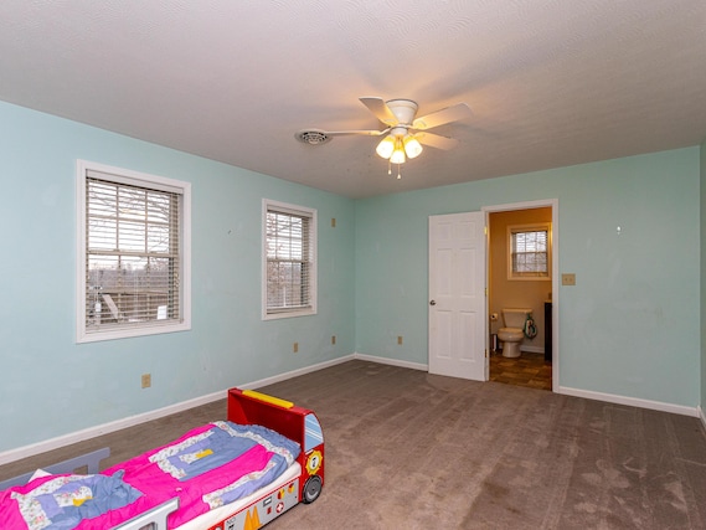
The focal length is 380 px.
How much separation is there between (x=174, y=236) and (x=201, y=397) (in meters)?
1.60

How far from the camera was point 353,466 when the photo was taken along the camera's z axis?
2.58 m

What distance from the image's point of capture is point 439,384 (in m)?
4.46

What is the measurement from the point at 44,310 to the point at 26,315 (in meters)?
0.10

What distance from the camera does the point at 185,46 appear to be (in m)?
2.03

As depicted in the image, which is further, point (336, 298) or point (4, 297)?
point (336, 298)

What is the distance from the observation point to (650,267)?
358 centimetres

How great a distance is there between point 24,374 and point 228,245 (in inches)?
75.9

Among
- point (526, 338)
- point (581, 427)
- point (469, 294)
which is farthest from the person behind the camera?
point (526, 338)

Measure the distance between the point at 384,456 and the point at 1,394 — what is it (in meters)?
2.65

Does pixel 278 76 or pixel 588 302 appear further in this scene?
pixel 588 302

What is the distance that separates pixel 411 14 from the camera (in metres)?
1.74

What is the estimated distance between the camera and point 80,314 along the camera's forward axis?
303cm

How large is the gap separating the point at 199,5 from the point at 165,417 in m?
3.22

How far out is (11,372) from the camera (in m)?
2.74

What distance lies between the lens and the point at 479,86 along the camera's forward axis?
235cm

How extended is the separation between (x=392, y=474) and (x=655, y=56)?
2.87m

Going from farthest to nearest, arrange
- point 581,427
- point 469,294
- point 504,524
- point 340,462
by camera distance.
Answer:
point 469,294
point 581,427
point 340,462
point 504,524

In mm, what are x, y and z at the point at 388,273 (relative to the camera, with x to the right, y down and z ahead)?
(526, 126, 5494)

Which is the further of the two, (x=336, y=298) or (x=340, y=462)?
(x=336, y=298)

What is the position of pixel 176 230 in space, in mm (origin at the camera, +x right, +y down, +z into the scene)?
(-1698, -336, 3778)

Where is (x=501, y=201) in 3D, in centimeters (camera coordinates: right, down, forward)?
(178, -76, 450)

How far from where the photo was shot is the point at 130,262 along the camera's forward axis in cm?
345
